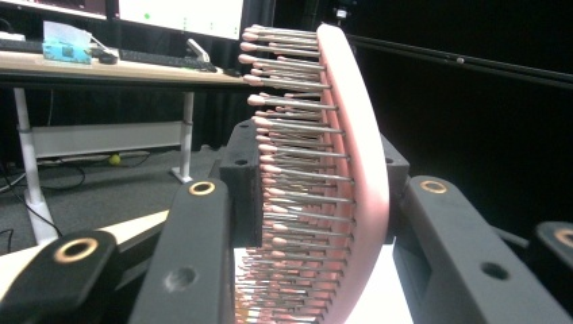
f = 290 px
Question: depth of the hairbrush at pixel 352,176
A) 2 centimetres
B) 3 centimetres
C) 5 centimetres
D) 8 centimetres
Answer: D) 8 centimetres

Question: How far is the hairbrush at pixel 352,176 away from the surface at 95,119?
A) 174 centimetres
B) 461 centimetres
C) 107 centimetres
D) 283 centimetres
Answer: A) 174 centimetres

Question: Let me know how far beyond the surface at 447,19 the surface at 95,119 sits along the viewing direction.
A) 9 centimetres
B) 20 centimetres
C) 45 centimetres
Answer: C) 45 centimetres

Question: How far away does the surface at 214,76 sit from the point where this was shot?
A) 137 centimetres
B) 232 centimetres
Answer: A) 137 centimetres

Question: How much distance separates the camera from the surface at 157,151?
A) 220 centimetres
B) 443 centimetres
C) 109 centimetres
Answer: A) 220 centimetres

Question: In this picture, how far from the camera is the surface at 418,43?
A) 112 centimetres
B) 178 centimetres
C) 71 centimetres
Answer: A) 112 centimetres

Question: Where along the depth axis is the surface at 46,78, counting from the camera?
A) 182 centimetres
B) 865 centimetres
C) 83 centimetres
D) 396 centimetres
Answer: C) 83 centimetres

